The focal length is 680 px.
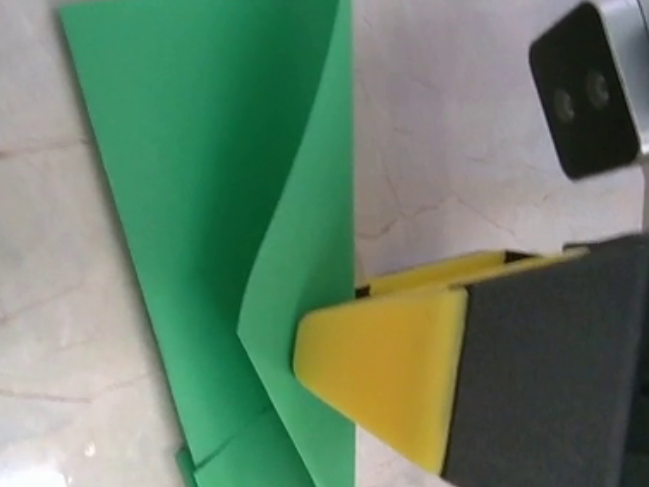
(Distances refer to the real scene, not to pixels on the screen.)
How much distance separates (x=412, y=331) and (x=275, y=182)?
0.056 metres

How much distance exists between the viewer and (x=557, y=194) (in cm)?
33.7

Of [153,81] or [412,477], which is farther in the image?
[412,477]

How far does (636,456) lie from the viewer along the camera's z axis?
0.129 metres

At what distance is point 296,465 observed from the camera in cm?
17.1

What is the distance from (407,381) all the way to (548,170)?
0.224 m

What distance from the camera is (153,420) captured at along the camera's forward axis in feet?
0.476

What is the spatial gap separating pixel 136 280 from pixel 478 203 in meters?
0.163

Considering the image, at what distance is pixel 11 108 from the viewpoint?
4.50 inches

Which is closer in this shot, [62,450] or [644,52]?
[62,450]

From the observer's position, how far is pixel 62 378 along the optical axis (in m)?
0.126

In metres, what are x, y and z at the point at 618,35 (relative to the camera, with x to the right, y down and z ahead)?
(0.067, -0.048, 0.161)

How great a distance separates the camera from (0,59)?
4.42 inches

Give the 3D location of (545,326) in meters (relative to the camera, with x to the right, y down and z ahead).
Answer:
(0.040, 0.015, 0.124)

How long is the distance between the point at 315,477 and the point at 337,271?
1.90 inches

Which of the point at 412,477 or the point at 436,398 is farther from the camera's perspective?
the point at 412,477

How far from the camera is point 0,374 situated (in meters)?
0.116

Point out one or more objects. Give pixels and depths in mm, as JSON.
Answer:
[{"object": "paper plane", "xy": [201, 198], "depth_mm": 148}]
